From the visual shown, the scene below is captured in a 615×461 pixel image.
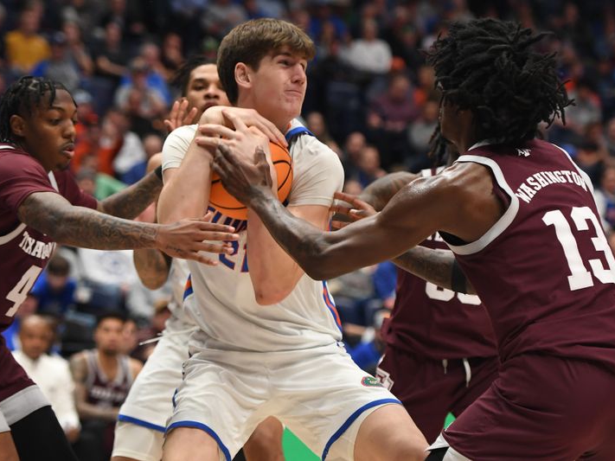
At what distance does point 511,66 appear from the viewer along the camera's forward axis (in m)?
3.46

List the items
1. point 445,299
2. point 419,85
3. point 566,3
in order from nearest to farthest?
point 445,299
point 419,85
point 566,3

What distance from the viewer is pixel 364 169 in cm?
1384

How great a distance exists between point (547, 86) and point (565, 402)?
1.14 metres

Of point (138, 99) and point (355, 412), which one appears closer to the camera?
point (355, 412)

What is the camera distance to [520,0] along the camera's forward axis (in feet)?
65.5

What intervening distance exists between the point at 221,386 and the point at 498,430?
131cm

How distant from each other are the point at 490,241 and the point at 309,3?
14.6 m

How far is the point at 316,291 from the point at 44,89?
168cm

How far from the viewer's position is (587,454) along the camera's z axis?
3.38 metres

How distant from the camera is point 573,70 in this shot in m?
18.4

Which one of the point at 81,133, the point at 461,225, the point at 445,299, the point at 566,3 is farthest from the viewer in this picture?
the point at 566,3

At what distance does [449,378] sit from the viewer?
497cm

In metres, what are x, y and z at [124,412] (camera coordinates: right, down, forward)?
(-0.98, 0.97, 5.21)

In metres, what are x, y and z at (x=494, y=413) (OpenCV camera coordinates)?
(0.63, 0.62, 3.27)

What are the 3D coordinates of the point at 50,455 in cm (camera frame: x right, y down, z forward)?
(-121, 106, 459)

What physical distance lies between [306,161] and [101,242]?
94 centimetres

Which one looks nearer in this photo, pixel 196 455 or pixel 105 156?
pixel 196 455

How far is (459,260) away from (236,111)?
1.17 m

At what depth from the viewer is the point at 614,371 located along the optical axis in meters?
3.22

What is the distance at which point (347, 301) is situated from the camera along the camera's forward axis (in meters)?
11.2

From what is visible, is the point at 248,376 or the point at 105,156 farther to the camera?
the point at 105,156

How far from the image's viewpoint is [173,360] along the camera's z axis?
526 cm
